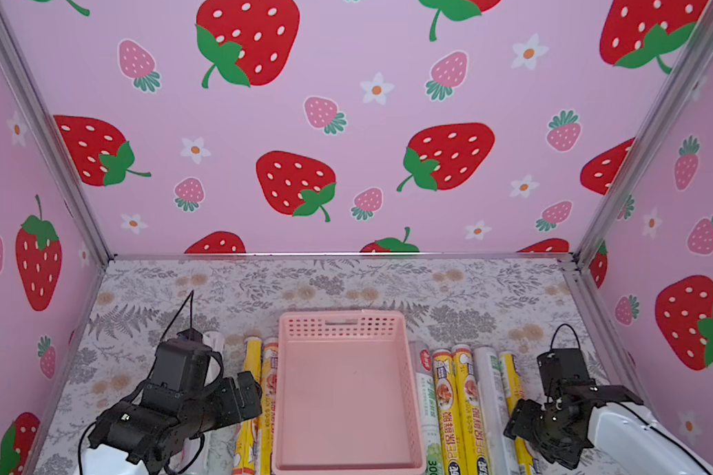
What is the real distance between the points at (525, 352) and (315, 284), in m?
0.486
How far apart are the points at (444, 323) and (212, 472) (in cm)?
57.9
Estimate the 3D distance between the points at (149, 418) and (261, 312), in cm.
59.3
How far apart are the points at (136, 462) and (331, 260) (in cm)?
80.2
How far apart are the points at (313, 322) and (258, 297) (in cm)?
18.5
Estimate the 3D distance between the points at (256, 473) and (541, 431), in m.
0.468
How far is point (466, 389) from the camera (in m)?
0.962
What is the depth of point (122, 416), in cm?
54.3
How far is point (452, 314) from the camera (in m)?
1.129
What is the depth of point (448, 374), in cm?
98.4
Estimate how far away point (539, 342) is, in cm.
107.9
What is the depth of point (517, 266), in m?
1.224
